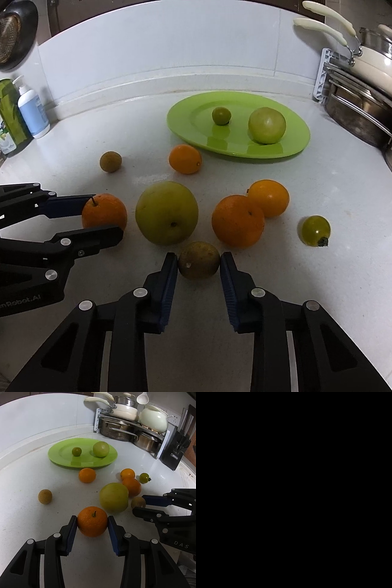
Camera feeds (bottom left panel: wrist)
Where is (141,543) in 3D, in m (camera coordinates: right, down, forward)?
(0.042, 0.048, 0.069)

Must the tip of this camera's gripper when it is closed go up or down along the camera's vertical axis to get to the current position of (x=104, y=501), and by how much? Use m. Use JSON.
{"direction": "up", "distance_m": 0.024}

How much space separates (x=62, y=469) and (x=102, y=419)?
0.397 m

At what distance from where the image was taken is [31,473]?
0.196 meters

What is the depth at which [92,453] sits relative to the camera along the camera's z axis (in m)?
0.282

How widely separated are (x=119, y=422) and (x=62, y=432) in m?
0.279

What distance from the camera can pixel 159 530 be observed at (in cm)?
8.2

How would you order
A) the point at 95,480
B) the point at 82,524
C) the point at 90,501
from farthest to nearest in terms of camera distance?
the point at 95,480
the point at 90,501
the point at 82,524

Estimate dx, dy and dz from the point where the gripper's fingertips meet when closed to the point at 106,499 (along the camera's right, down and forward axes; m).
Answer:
(0.020, -0.027, 0.004)

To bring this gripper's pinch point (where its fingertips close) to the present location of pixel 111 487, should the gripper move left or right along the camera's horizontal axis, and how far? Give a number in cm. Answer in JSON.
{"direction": "right", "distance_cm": 2.9}

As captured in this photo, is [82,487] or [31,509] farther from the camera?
[82,487]

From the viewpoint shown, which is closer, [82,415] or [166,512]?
[166,512]

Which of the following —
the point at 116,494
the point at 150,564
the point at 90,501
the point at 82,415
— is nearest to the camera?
the point at 150,564

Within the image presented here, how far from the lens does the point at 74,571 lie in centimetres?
8.5

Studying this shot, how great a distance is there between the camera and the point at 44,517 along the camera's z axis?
132 mm

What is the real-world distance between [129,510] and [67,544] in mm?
131

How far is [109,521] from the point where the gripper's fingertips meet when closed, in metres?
0.034

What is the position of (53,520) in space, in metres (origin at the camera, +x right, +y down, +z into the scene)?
(-0.072, 0.048, 0.132)

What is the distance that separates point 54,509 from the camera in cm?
14.5

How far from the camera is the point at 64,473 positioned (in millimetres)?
209

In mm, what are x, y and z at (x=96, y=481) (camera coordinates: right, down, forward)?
(-2, -20, 205)

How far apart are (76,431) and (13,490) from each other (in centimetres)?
40.8

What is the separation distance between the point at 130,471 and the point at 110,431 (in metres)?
0.343

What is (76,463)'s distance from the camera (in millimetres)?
220

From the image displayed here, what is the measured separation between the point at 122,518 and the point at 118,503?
0.133ft

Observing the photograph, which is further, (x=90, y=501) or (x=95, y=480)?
(x=95, y=480)

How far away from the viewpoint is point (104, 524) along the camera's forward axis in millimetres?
104
